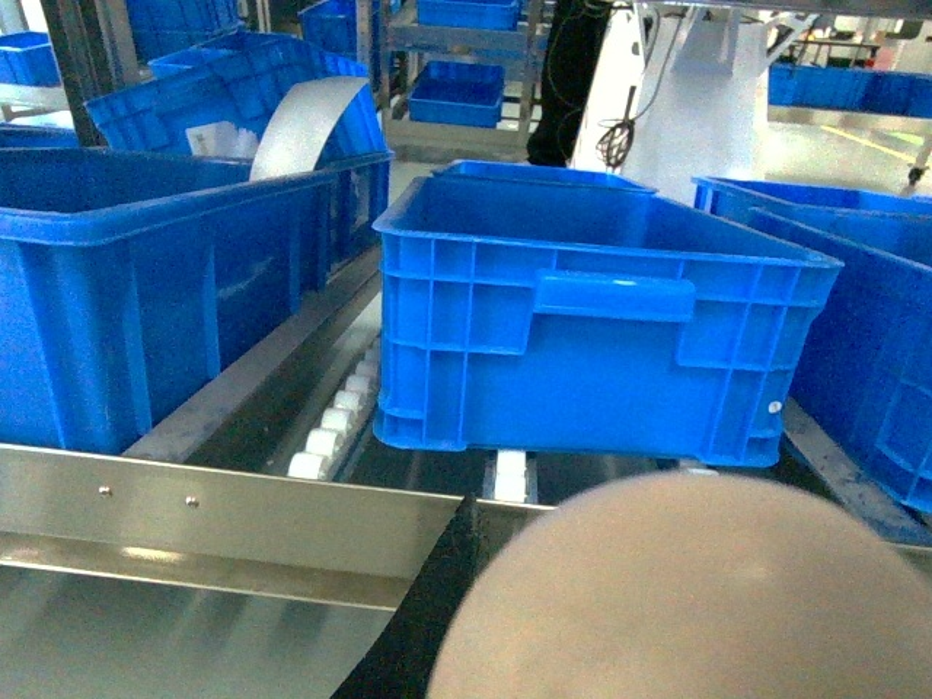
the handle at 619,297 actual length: 0.103 metres
